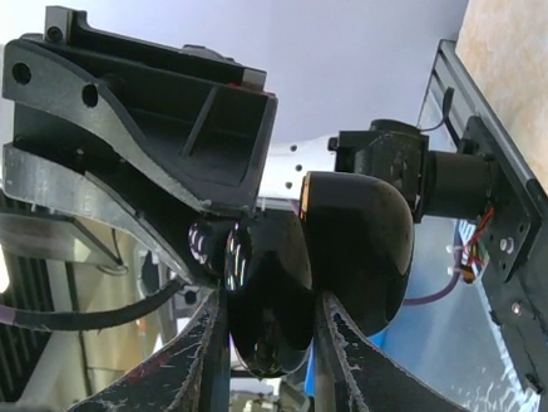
| sensor-to-glossy black charging case seen at (266, 279) distance | 0.124 meters |
| sensor-to-point at (191, 8) distance | 0.737 meters |
| sensor-to-point at (484, 227) distance | 0.510 meters |
| sensor-to-point at (403, 373) distance | 0.092 meters |
| sensor-to-point at (364, 54) distance | 0.760 meters |
| sensor-to-point at (29, 74) distance | 0.206 meters |
| the point at (197, 151) depth (from camera) | 0.178 meters |
